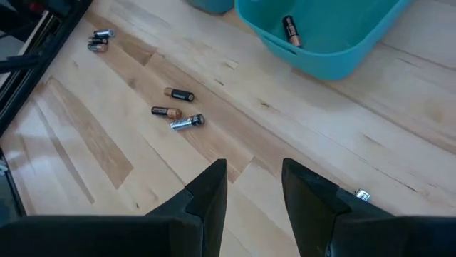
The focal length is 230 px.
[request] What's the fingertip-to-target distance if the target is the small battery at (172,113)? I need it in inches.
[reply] Distance is 9.9 in.
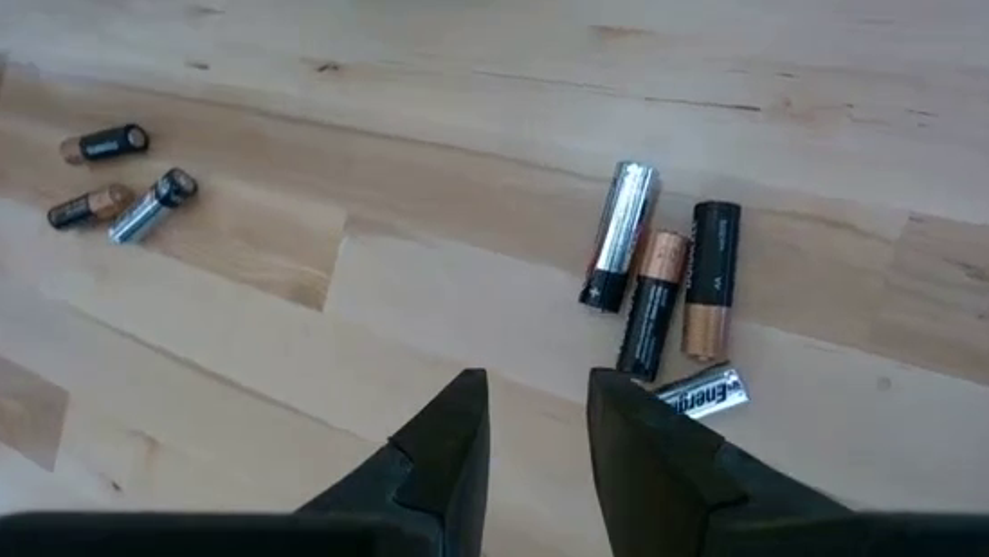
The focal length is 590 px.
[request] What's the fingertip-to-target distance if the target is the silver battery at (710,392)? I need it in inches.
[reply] Distance is 3.7 in.
